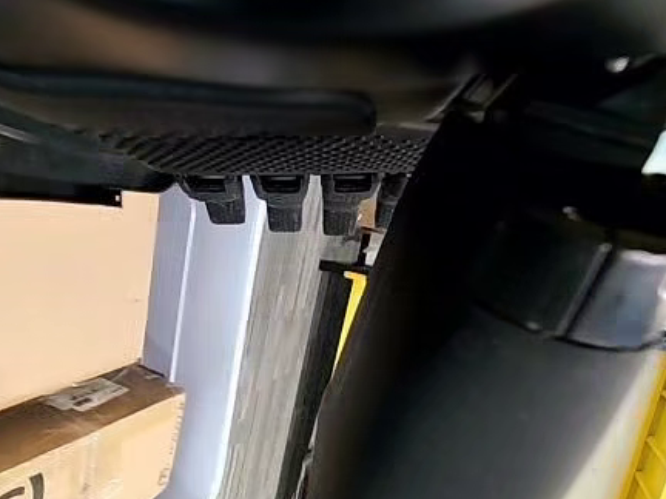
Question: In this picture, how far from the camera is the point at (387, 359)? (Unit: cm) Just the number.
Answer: 6.4

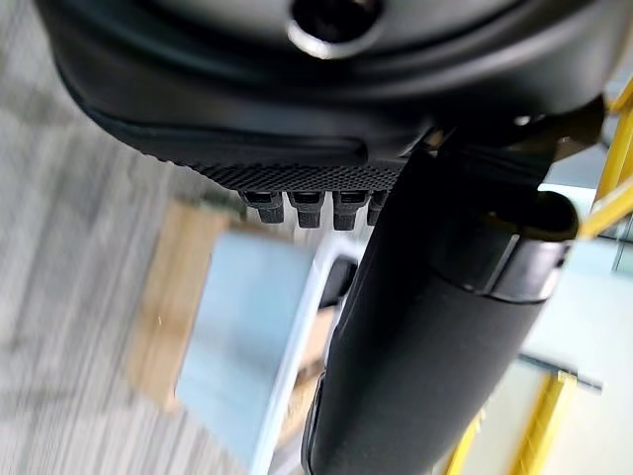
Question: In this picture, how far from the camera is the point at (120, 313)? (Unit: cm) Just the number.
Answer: 74.6

